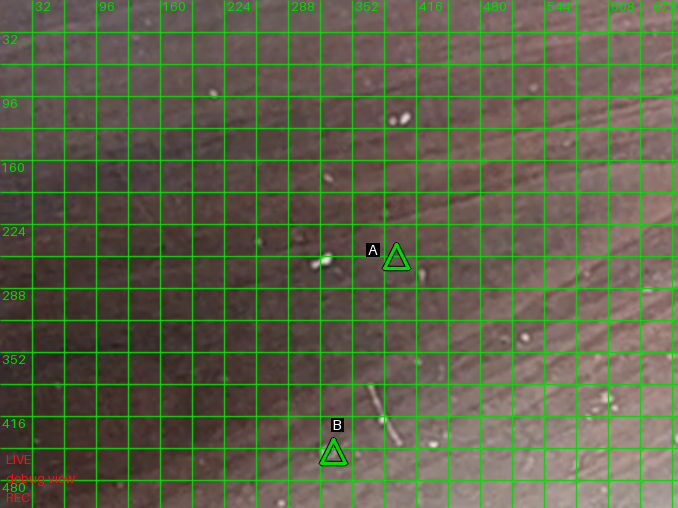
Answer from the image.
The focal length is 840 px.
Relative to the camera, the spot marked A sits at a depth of 0.230 m.
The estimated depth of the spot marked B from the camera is 0.217 m.
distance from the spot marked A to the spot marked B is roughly 0.055 m
